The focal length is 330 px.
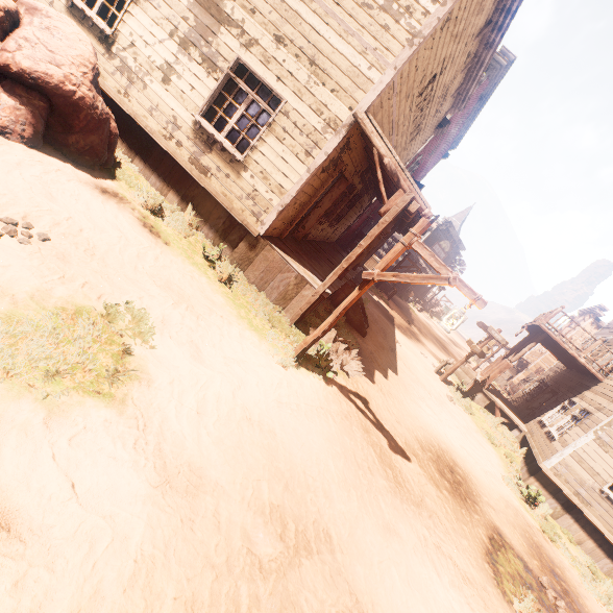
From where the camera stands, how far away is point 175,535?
266 centimetres

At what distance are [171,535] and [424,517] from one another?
14.4 ft

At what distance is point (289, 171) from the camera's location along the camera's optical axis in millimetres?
6899

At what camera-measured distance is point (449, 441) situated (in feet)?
30.5

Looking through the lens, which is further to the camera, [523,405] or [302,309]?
[523,405]

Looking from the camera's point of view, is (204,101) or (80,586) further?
(204,101)

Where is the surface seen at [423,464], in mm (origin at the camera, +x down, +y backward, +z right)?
(3286, -6923, 2454)

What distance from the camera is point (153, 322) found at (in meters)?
4.29

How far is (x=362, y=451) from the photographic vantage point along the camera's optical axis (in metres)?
5.57

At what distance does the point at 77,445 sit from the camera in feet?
8.67

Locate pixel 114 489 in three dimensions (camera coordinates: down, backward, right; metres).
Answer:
(1.40, -2.61, -1.46)

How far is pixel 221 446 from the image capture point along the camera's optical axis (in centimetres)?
363

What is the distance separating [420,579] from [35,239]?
6.27m

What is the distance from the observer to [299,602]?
295 centimetres

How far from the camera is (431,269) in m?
37.3

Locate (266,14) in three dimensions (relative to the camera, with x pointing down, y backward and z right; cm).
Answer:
(-573, -648, -78)

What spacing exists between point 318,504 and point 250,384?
5.78ft

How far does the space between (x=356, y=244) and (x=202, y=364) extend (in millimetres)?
15734

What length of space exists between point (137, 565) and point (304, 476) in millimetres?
2175

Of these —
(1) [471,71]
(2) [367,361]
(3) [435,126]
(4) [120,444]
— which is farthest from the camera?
(3) [435,126]

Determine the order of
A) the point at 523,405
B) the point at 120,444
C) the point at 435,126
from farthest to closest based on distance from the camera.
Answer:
the point at 523,405 → the point at 435,126 → the point at 120,444

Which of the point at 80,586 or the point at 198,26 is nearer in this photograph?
the point at 80,586

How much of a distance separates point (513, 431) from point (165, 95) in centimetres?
1783
